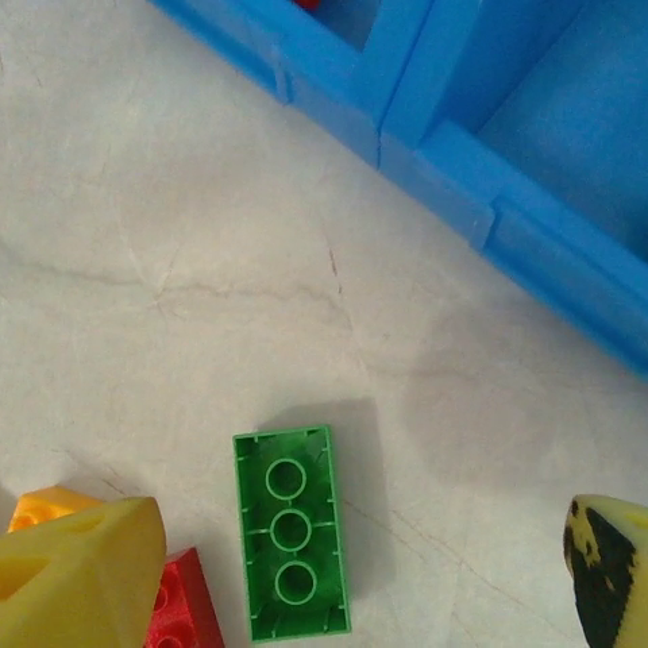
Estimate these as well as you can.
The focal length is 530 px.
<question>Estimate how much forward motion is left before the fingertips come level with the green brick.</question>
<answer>Approximately 5.6 centimeters.</answer>
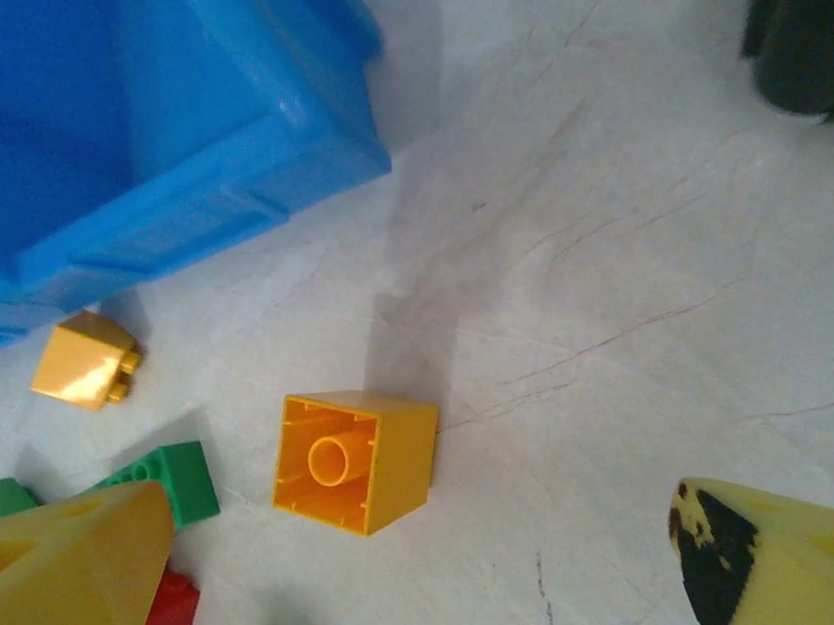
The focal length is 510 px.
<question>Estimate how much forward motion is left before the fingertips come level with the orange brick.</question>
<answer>Approximately 4.0 centimeters.</answer>
